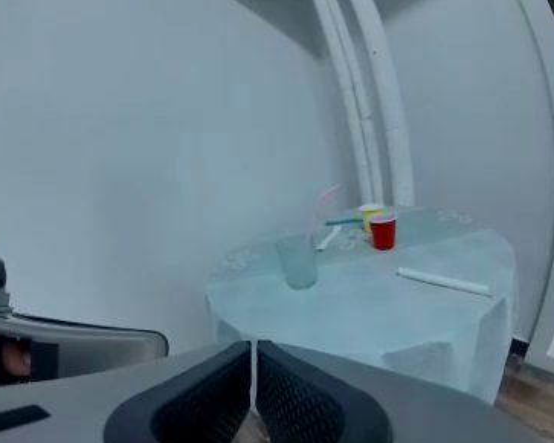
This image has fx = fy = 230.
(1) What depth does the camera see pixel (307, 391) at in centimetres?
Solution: 6.4cm
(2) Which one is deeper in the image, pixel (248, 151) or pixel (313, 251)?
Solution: pixel (248, 151)
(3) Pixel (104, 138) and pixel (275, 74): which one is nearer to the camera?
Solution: pixel (104, 138)
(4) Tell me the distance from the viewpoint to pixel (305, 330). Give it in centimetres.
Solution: 33.2cm
